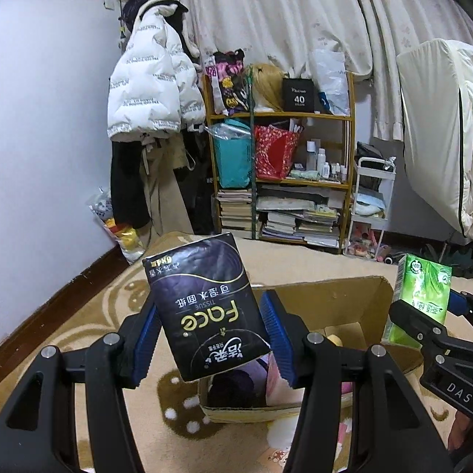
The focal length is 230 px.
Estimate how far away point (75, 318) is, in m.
0.387
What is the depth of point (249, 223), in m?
1.121
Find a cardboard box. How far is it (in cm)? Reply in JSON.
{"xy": [350, 309], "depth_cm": 27.8}
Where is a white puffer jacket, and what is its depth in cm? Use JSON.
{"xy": [154, 92], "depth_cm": 69.8}
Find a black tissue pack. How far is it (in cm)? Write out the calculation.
Location: (207, 306)
Edges: (161, 322), (251, 291)
Apparent size = sqrt((251 - 161)^2 + (322 - 291)^2) = 95 px
Actual size ≈ 4.3 cm
Distance = focal length * actual size / apparent size = 230 * 4.3 / 95 = 10.4 cm
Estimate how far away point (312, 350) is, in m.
0.064
